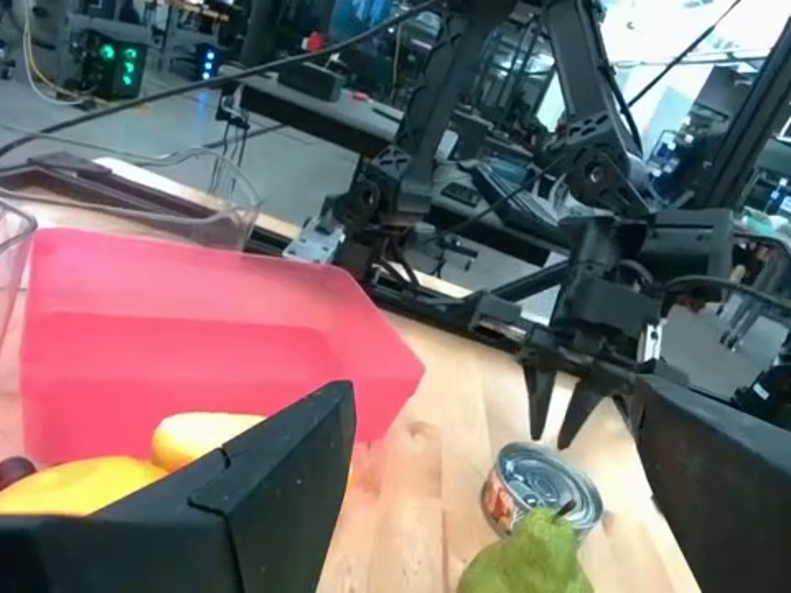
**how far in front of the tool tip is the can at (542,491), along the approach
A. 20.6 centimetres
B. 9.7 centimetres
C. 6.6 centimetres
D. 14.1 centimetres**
A.

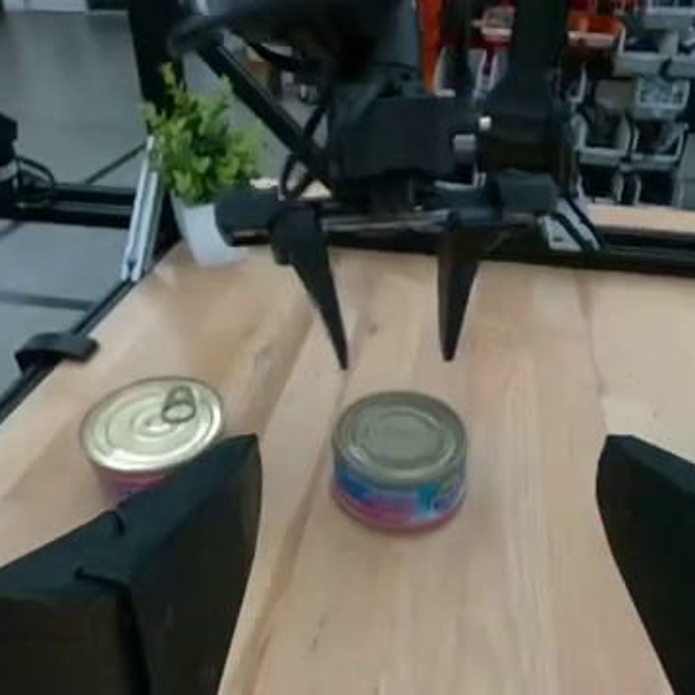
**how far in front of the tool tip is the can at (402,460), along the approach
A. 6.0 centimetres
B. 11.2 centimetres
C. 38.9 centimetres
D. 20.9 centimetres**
D.

